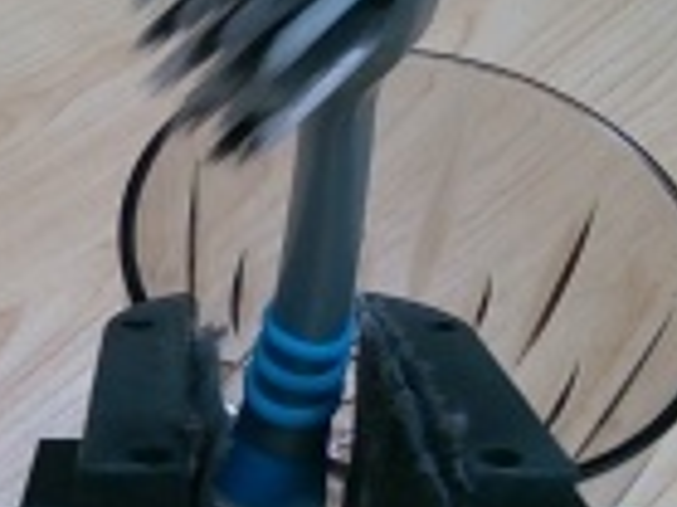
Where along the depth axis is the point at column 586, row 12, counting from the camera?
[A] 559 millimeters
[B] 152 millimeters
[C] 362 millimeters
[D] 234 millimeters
[C] 362 millimeters
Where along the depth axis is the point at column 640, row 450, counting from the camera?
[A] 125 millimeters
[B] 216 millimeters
[A] 125 millimeters
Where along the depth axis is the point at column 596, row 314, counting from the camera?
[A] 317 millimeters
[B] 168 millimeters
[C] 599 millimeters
[B] 168 millimeters
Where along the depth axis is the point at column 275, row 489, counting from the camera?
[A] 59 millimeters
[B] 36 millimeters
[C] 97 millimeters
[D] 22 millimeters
[C] 97 millimeters
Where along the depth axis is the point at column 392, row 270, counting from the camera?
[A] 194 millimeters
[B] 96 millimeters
[A] 194 millimeters
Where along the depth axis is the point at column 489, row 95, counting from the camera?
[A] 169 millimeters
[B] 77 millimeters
[A] 169 millimeters
